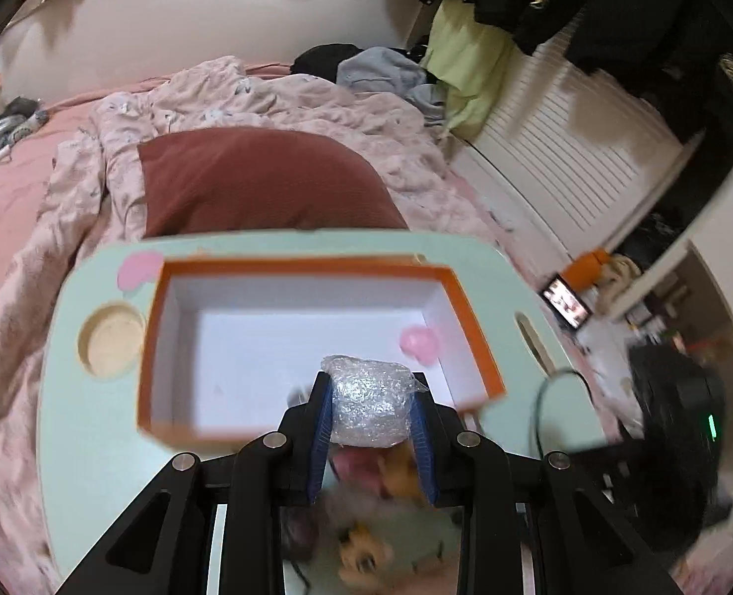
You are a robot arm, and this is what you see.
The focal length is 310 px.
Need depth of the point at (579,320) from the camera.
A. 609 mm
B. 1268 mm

A

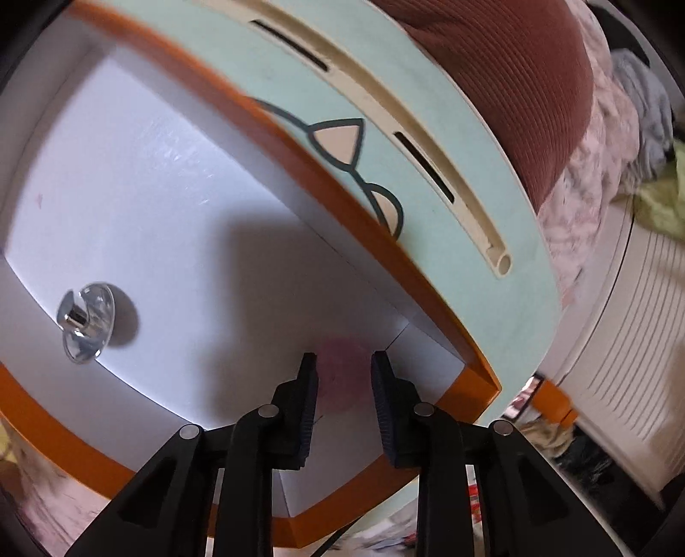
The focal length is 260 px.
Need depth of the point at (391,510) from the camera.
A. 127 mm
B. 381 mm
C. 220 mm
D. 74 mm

C

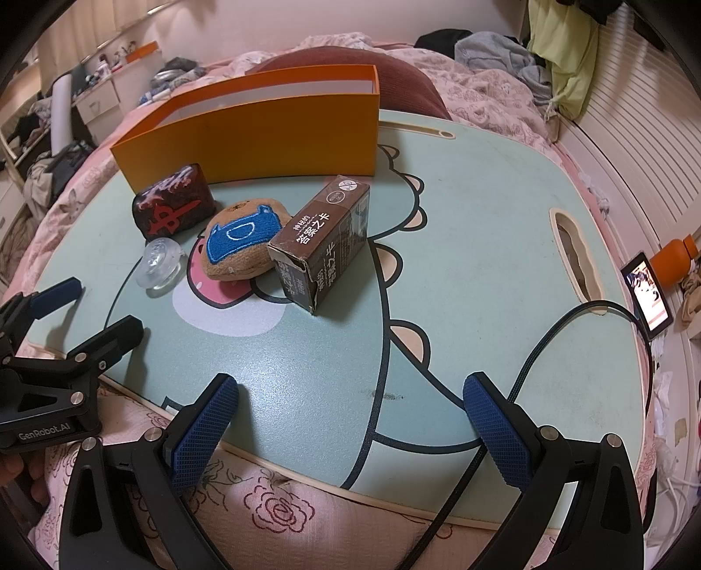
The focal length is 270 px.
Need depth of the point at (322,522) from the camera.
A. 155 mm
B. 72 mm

B

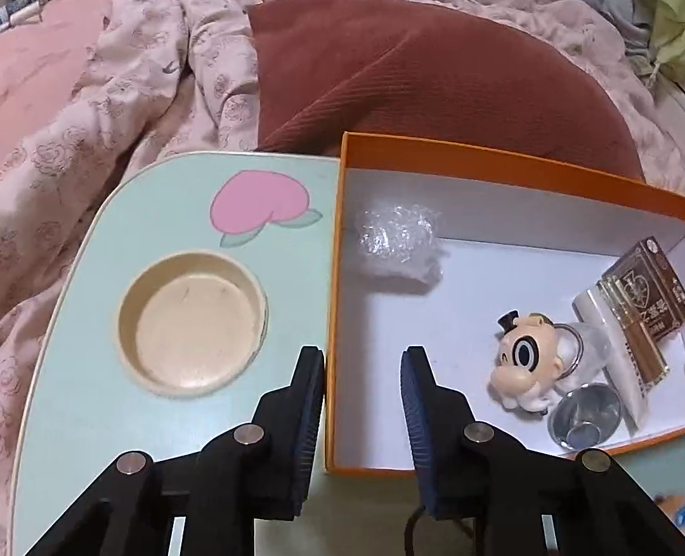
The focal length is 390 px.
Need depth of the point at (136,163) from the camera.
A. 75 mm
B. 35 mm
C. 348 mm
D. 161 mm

C

